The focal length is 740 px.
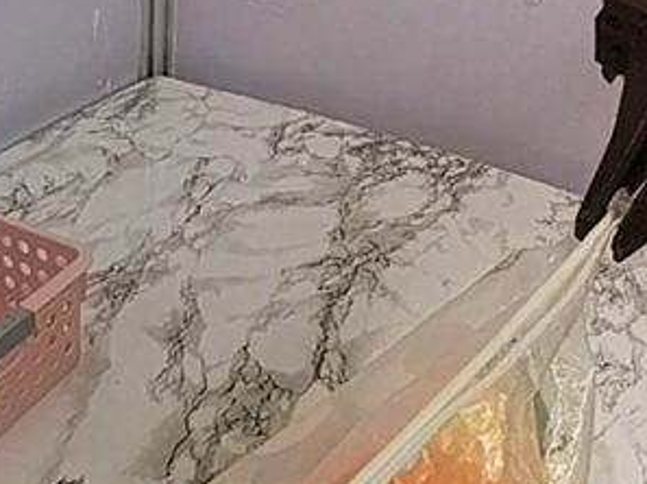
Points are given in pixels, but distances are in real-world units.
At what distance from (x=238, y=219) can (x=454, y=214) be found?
7.95 inches

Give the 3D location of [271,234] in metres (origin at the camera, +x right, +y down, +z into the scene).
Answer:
(-0.043, -0.006, 0.604)

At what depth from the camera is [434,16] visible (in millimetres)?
778

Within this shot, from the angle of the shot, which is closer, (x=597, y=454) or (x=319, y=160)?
(x=597, y=454)

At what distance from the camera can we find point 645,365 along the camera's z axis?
1.713ft

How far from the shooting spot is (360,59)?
0.835m

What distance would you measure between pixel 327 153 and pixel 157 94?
23.5 centimetres

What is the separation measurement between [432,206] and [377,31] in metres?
0.240

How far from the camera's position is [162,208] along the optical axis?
2.022 ft

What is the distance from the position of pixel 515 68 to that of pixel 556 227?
7.45 inches

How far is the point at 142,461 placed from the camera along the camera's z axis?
1.253 feet

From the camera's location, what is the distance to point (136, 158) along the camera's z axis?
69.6 centimetres

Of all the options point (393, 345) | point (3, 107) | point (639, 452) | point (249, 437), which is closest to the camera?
point (249, 437)

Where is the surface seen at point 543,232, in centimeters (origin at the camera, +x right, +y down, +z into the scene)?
(20.8, -1.1, 67.7)

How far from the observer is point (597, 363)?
519 millimetres

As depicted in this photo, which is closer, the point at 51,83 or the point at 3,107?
the point at 3,107

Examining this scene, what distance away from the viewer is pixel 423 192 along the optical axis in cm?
70.6

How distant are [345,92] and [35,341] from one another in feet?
1.860

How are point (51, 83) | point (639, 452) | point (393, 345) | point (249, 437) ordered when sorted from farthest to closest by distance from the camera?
point (51, 83)
point (393, 345)
point (639, 452)
point (249, 437)

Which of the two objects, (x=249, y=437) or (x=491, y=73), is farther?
(x=491, y=73)

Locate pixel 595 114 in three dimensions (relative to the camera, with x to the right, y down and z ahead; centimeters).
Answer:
(29.6, -13.7, 75.3)

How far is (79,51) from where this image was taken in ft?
2.583

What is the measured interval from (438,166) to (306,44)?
226 mm
